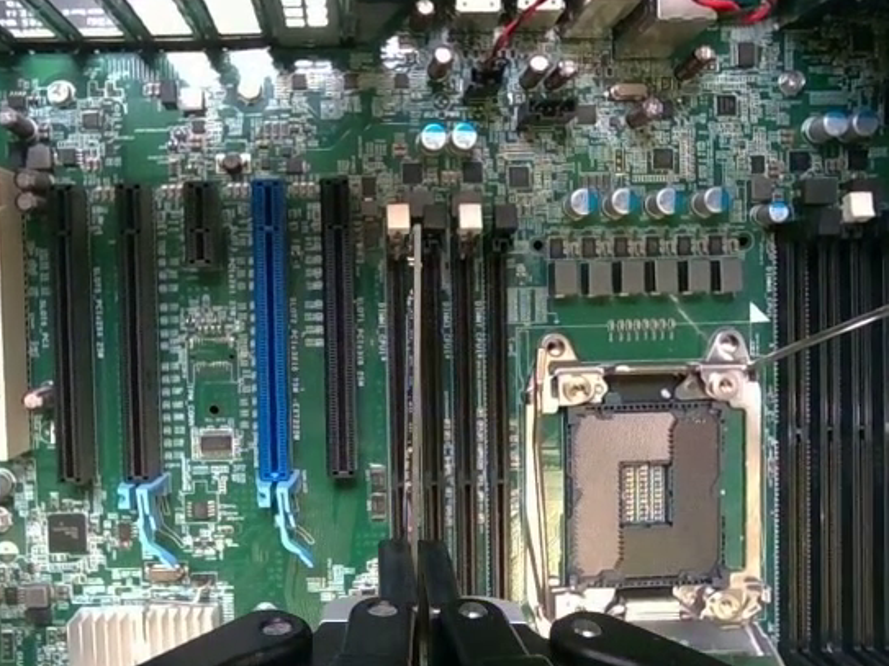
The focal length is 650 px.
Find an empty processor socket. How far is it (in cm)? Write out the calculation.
Location: (654, 483)
Edge pixels: (645, 406), (645, 583)
Apparent size = 583 - 406 = 177 px
Physical size ≈ 5.7 cm
Depth = focal length · physical size / apparent size = 650 · 5.7 / 177 = 20.9 cm
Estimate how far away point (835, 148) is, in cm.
20.5
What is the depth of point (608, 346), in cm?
20.4
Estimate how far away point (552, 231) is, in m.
0.204
